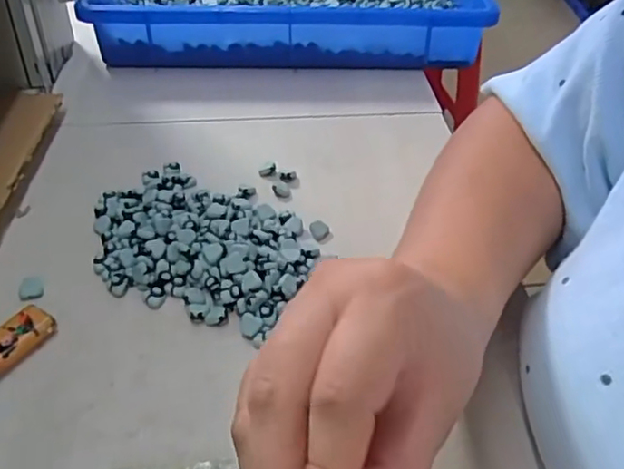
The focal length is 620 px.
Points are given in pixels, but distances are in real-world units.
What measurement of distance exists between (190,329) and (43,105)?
24.7cm

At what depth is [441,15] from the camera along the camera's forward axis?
0.52 meters

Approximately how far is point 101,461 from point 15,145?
249mm

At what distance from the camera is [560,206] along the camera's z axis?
1.125ft

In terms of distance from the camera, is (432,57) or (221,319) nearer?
(221,319)

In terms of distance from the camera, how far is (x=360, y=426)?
6.91 inches

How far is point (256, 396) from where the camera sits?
0.18 m

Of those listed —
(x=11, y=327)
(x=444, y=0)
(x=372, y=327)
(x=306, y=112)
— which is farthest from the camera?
(x=444, y=0)

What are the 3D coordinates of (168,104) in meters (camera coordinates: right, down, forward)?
(-0.121, -0.110, 0.510)

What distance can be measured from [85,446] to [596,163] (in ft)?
0.92

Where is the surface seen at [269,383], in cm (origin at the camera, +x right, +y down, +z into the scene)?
(-1.2, 4.1, 18.4)

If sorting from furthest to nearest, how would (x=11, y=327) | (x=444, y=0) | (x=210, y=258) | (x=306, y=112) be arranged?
(x=444, y=0) > (x=306, y=112) > (x=210, y=258) > (x=11, y=327)

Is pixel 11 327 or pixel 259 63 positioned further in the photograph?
pixel 259 63

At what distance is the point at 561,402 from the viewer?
0.26m

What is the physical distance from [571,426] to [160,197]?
0.27 metres

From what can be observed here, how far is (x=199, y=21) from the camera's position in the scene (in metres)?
0.51

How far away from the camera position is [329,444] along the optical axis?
0.567 feet

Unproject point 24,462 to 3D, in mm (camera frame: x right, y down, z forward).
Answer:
(-127, 98, 291)

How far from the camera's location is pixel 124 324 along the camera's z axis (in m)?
0.35

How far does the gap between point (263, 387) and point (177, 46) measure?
424 mm

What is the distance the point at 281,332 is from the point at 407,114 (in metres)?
0.35

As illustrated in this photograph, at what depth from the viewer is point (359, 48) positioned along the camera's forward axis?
543 mm

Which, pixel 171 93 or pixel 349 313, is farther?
pixel 171 93
